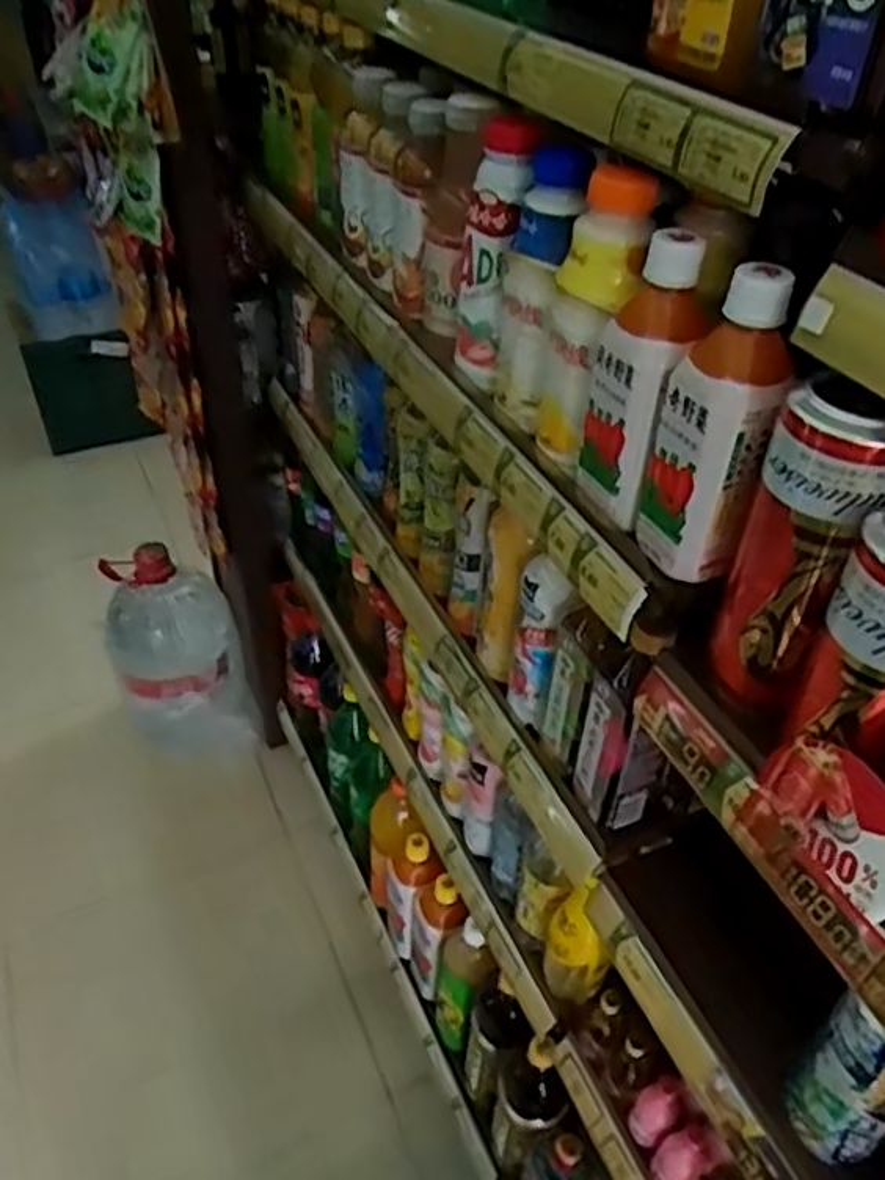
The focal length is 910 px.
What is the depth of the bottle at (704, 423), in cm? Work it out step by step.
Edge pixels: (770, 263), (666, 578)
Actual size ≈ 18.7 cm
Apparent size = √((770 - 666)² + (578 - 263)²) = 332 px
Depth = focal length × actual size / apparent size = 910 × 18.7 / 332 = 51.3 cm
